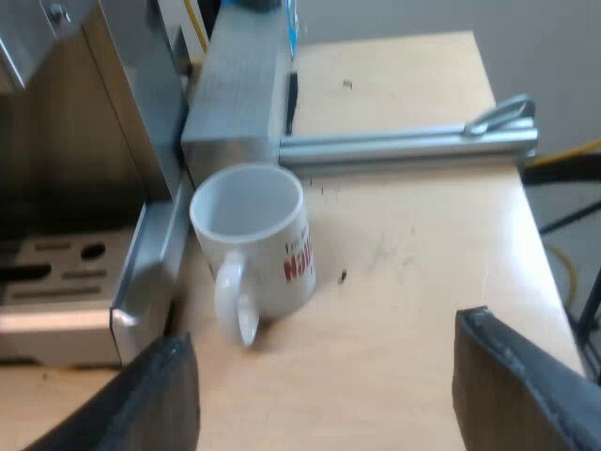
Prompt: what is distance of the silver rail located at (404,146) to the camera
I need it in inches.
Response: 21.2 in from the camera.

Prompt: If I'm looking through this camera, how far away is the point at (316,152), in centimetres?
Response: Estimated at 54.6 cm.

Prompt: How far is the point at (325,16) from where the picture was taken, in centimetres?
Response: Somewhere near 128.4 cm.

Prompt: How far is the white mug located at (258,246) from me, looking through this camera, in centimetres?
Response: 38.5 cm, roughly.

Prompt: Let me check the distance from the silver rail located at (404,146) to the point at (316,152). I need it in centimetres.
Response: They're about 8.2 cm apart.

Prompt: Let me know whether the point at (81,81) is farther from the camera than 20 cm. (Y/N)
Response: Y

